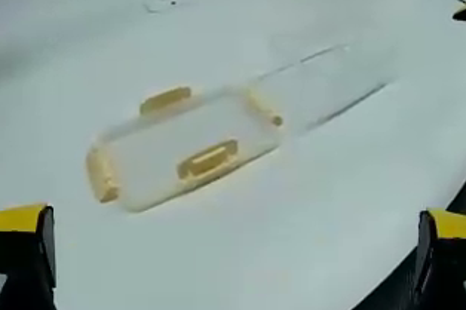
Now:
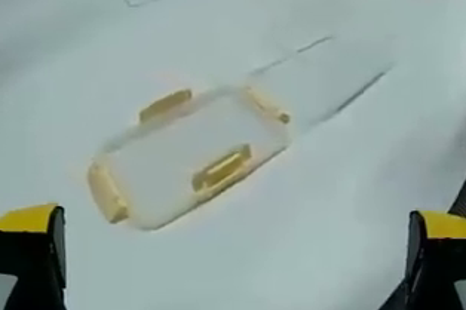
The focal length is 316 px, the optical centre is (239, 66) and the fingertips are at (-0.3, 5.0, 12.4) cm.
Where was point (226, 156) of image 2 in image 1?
[211, 148]
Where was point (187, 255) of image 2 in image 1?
[167, 237]
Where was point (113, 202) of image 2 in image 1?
[104, 183]
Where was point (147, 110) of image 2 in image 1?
[147, 103]
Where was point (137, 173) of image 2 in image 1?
[131, 160]
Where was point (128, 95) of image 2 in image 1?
[133, 91]
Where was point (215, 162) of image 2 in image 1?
[201, 153]
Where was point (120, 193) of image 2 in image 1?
[112, 175]
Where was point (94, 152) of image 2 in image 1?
[94, 138]
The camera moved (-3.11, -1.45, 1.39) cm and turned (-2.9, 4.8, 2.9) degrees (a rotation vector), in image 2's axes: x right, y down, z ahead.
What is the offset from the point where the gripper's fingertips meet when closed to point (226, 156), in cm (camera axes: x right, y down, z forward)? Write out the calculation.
In image 1: (211, 148)
Lens distortion: small
With the camera's turn undone = (211, 148) rotated by (2.9, -4.8, -2.9) degrees = (188, 134)
Parallax in x = 188 − 226 = -38 px
Pixels from centre = 188 − 239 = -51 px
Depth = (focal length × move right − pixels from centre × move ahead) ÷ parallax = (316 × (-3.11) − (-51) × 1.39) ÷ (-38) = (-982.76 − (-70.89)) ÷ (-38) = -911.87 ÷ (-38) = 24.0 cm
Right of the camera ≈ -1.0 cm
Down from the camera ≈ 7.0 cm
Offset = (right, down, depth) − fingertips = (-1.0, 7.0, 24.0) − (-0.3, 5.0, 12.4) = (-0.7, 2.0, 11.6) cm
Would closing now pinch that exact spot? no
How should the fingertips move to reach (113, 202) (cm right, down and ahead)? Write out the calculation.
In image 1: (104, 183)
Lens distortion: noticeable, but triangulation still works here
With the camera's turn undone = (104, 183) rotated by (2.9, -4.8, -2.9) degrees = (80, 177)
Parallax in x = 80 − 113 = -33 px
Pixels from centre = 80 − 239 = -159 px
Depth = (focal length × move right − pixels from centre × move ahead) ÷ parallax = (316 × (-3.11) − (-159) × 1.39) ÷ (-33) = (-982.76 − (-221.01)) ÷ (-33) = -761.75 ÷ (-33) = 23.1 cm
Right of the camera ≈ -10.5 cm
Down from the camera ≈ 11.3 cm
Offset = (right, down, depth) − fingertips = (-10.5, 11.3, 23.1) − (-0.3, 5.0, 12.4) = (-10.2, 6.3, 10.7) cm
Would closing now pinch that exact spot? no
